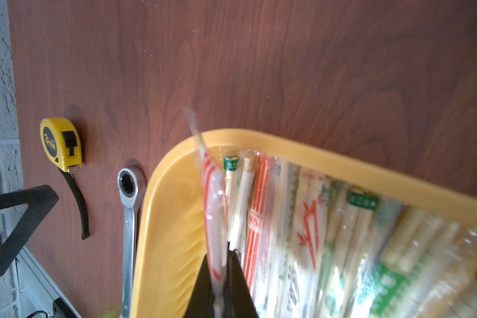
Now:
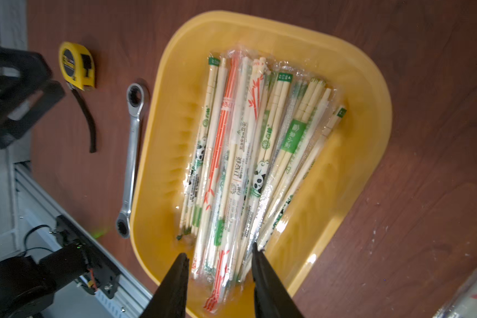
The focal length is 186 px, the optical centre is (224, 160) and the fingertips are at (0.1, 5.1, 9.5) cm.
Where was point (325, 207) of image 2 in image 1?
out of view
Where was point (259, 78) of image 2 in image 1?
[315, 201]
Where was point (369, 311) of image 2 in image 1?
out of view
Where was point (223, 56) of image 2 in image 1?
[246, 155]
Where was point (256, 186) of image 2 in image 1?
out of view
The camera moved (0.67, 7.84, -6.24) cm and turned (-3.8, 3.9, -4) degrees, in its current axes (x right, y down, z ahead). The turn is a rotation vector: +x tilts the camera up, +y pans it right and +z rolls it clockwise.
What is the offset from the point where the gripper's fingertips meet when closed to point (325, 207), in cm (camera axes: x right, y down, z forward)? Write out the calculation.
Same point in image 1: out of view, so can't triangulate
Depth ≈ 13.6 cm
Right of the camera ≈ 7.4 cm
Down from the camera ≈ 3.2 cm
From the fingertips = (right, down, depth) - fingertips = (7.4, 3.2, 13.6) - (0.1, 5.1, 9.5) = (7.3, -1.9, 4.1) cm
Between the fingers? no
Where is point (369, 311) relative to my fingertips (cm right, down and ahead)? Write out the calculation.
Same point in image 1: out of view, so can't triangulate
Depth ≈ 17.2 cm
Right of the camera ≈ 13.5 cm
Down from the camera ≈ 13.1 cm
From the fingertips = (right, down, depth) - fingertips = (13.5, 13.1, 17.2) - (0.1, 5.1, 9.5) = (13.4, 8.0, 7.7) cm
Between the fingers? no
